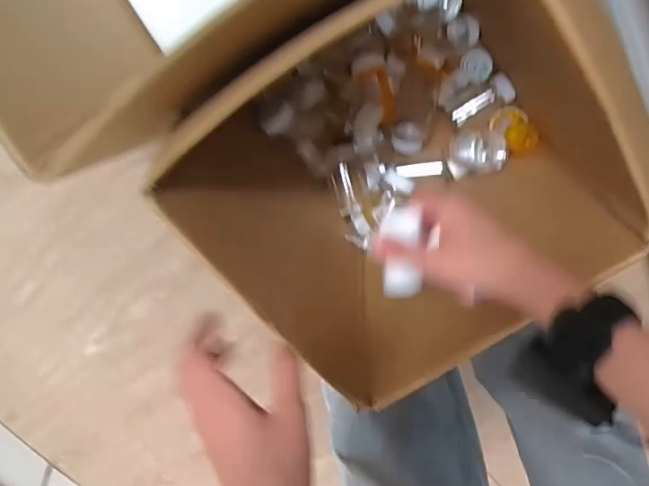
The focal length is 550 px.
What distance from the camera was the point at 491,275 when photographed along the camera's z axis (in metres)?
0.304

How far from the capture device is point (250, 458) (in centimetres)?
26.4

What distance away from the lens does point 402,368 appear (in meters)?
0.472

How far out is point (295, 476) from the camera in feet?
0.858

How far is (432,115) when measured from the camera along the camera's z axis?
2.151 ft

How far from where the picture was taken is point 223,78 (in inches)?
16.14

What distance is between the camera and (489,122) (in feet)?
2.274

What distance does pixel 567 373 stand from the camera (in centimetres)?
26.3
